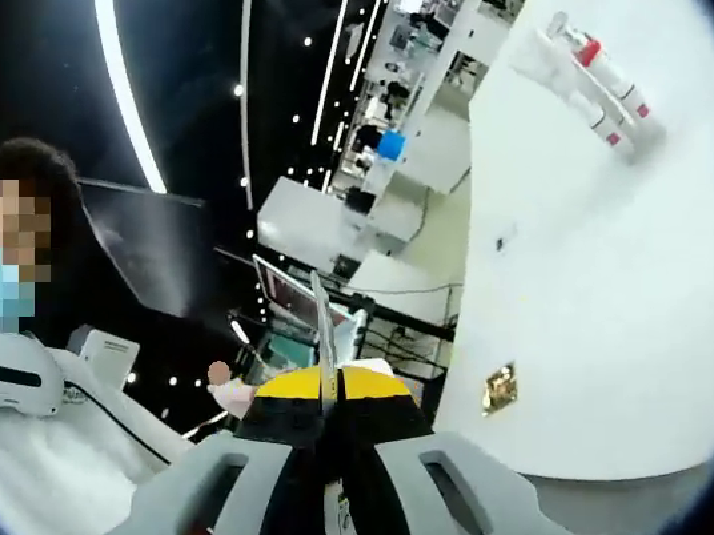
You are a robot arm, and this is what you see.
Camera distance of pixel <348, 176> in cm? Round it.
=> About 528 centimetres.
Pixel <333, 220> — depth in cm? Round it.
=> Approximately 481 centimetres.
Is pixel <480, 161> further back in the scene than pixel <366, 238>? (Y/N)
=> N.
